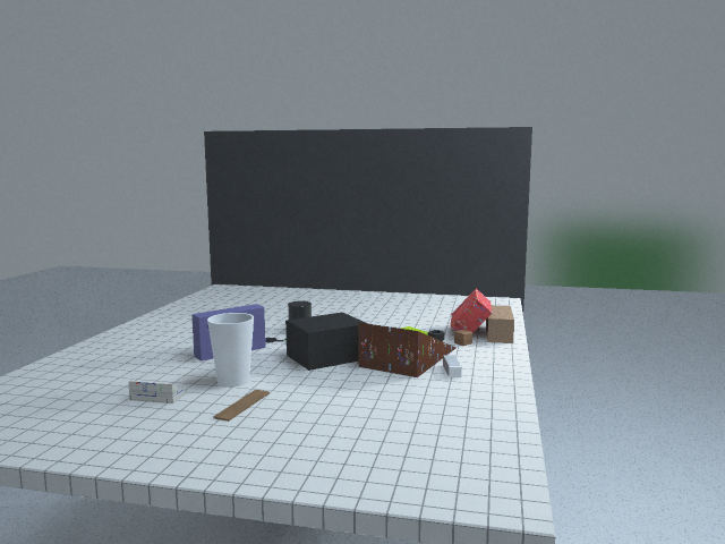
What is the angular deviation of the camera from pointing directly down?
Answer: Roughly 80°
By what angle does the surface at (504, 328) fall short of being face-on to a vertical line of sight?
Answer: Roughly 90°
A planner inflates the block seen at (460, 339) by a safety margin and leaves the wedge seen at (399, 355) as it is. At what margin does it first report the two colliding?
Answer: Roughly 0.018 m
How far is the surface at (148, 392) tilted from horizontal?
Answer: Roughly 90°
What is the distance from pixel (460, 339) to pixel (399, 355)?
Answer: Roughly 0.225 m
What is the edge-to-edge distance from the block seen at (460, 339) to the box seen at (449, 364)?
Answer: Roughly 0.126 m
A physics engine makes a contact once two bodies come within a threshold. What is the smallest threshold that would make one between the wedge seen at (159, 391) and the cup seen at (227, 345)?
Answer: Roughly 0.057 m
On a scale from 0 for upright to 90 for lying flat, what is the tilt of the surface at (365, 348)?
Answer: Roughly 0°
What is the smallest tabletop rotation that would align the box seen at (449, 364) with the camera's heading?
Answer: Roughly 2°
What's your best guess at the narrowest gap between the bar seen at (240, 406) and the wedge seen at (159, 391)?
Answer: Roughly 0.094 m
